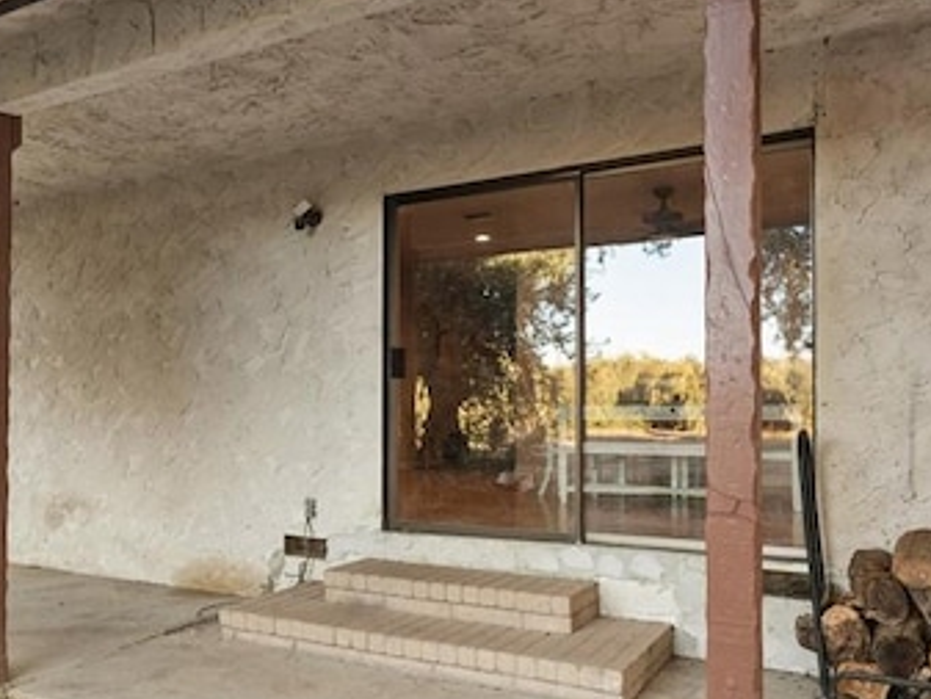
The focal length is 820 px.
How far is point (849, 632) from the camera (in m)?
3.16
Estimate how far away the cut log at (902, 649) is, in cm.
306.4
